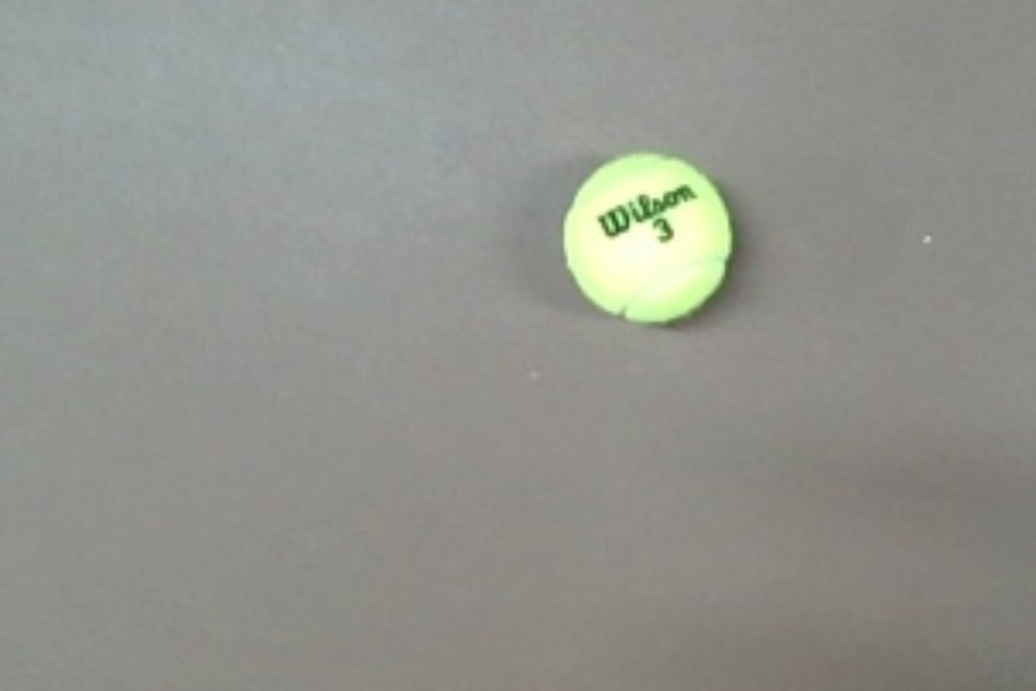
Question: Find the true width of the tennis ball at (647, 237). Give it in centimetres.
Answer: 6.7 centimeters

